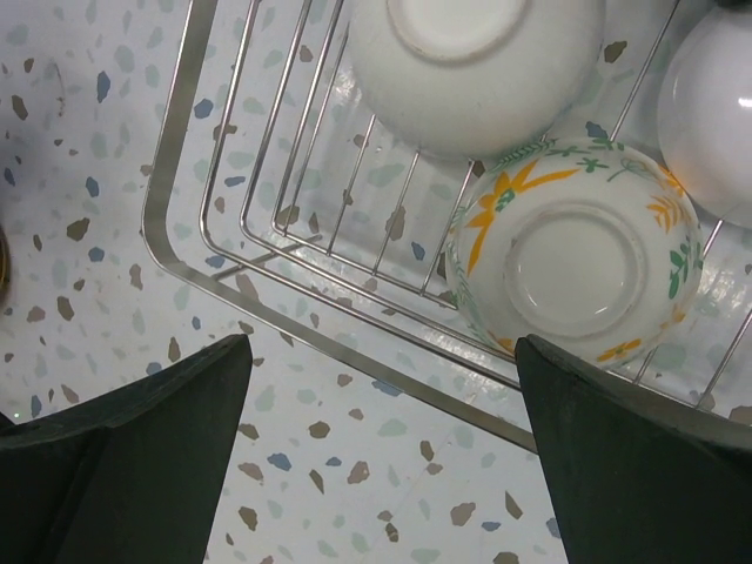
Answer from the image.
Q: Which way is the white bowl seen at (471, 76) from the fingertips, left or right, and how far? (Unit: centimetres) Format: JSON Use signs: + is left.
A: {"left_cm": -3.5}
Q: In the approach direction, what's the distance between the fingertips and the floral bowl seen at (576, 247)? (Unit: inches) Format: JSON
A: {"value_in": 2.0}
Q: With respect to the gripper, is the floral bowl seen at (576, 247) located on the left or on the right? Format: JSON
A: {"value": "right"}
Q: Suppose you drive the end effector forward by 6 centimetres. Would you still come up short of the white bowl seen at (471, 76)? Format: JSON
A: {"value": true}
